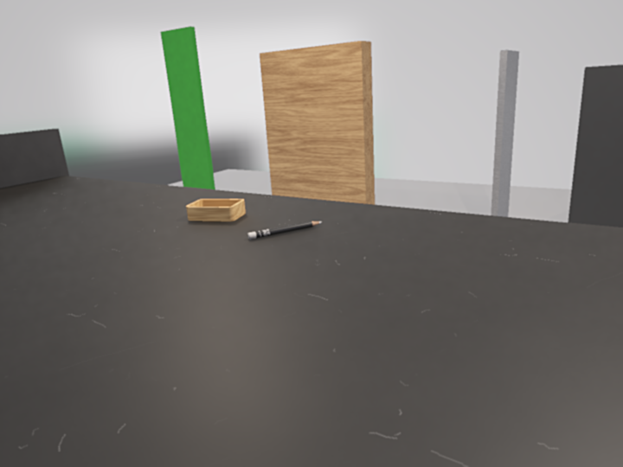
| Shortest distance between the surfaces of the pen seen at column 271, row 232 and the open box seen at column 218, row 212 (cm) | 9 |
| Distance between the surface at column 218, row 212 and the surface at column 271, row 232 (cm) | 12 |
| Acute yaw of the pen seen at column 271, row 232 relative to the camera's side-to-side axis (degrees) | 25 |
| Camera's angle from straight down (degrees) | 72 |
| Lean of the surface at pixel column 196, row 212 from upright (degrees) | 0 |
